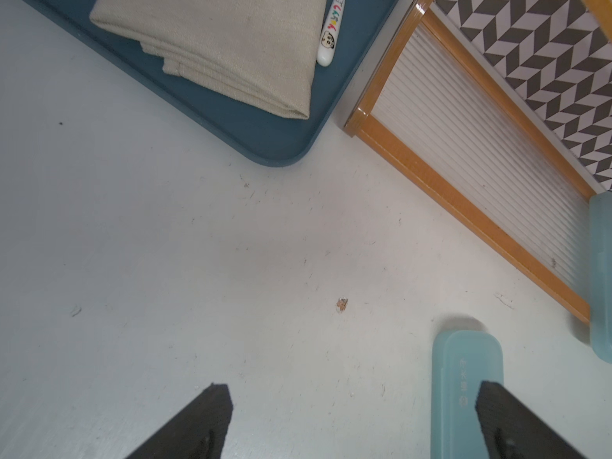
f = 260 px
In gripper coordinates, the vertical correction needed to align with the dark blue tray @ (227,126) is 0.071 meters up.
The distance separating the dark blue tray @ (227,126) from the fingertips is 0.199 meters.
